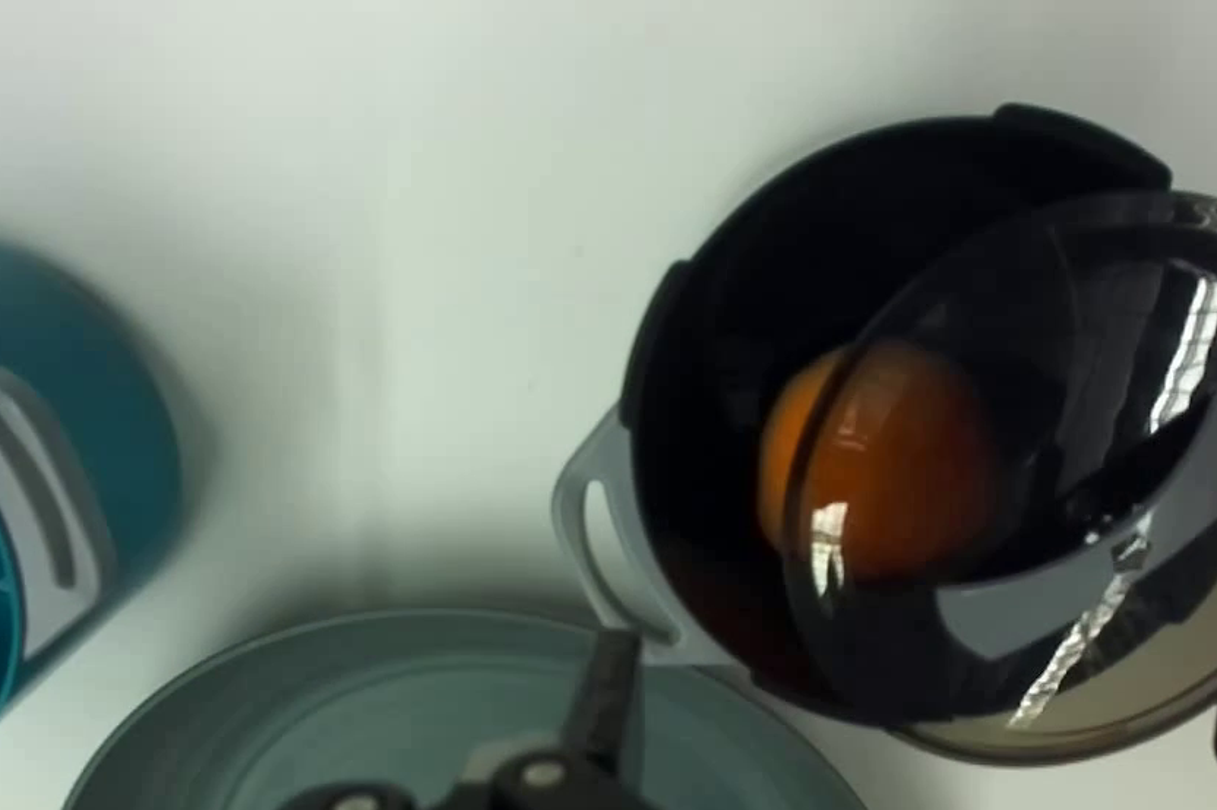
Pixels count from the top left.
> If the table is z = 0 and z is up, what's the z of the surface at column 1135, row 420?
86 mm
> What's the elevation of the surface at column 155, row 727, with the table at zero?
30 mm
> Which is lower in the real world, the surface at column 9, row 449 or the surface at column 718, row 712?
the surface at column 718, row 712
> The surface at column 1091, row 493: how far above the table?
85 mm
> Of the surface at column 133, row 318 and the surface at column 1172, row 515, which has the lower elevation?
the surface at column 133, row 318
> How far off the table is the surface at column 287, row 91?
0 mm
